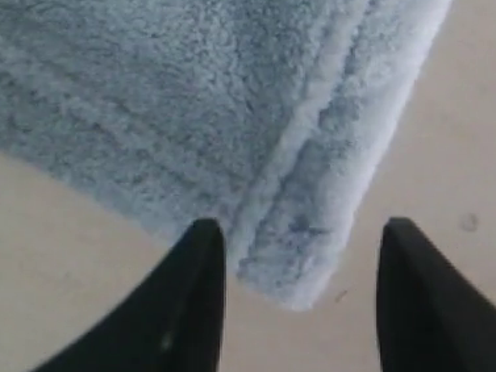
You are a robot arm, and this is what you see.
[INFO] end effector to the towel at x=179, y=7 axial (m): 0.03
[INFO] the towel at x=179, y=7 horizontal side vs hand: left
